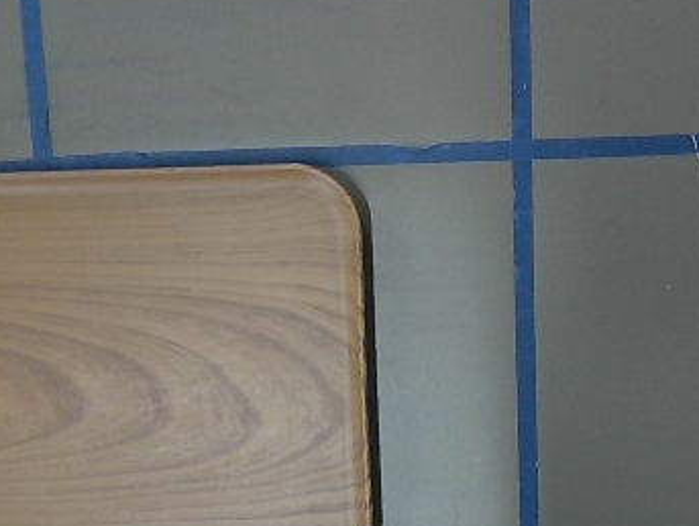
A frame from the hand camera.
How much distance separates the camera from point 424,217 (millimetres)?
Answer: That's 482 millimetres.
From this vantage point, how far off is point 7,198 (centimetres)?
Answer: 51.0 centimetres or so.
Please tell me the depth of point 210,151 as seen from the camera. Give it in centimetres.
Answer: The camera is 49.6 centimetres from point 210,151.
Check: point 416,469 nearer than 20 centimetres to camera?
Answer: no
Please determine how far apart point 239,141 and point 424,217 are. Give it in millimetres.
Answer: ~101 millimetres
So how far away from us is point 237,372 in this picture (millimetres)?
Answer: 498 millimetres or so.
